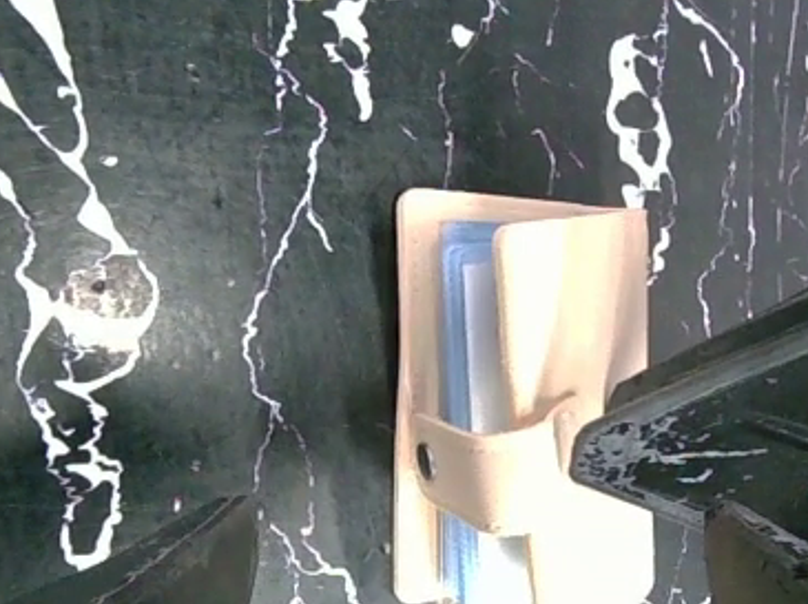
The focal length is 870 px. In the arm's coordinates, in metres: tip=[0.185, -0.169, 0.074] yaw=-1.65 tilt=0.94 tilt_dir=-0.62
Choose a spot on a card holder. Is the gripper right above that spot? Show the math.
Card holder: at (567, 262)
Where the gripper would land: (312, 461)
Offset right in the image ~ 0.044 m
Offset up in the image ~ 0.047 m
Image right, in the arm's axes = (cos(yaw), sin(yaw)) = (cos(-1.65), sin(-1.65)) = (-0.079, -0.997)
Image up, in the arm's axes = (-sin(yaw), cos(yaw)) = (0.997, -0.079)
Move = offset right * image right + offset up * image up = 0.044 * (-0.079, -0.997) + 0.047 * (0.997, -0.079) = (0.043, -0.048) m
New position = tip + move = (0.185, -0.169) + (0.043, -0.048) = (0.228, -0.217) m
Length of the move = sqrt(0.043**2 + (-0.048)**2) = 0.064 m
Lined up (within 0.02 m)? 0.064 >= 0.02, so no
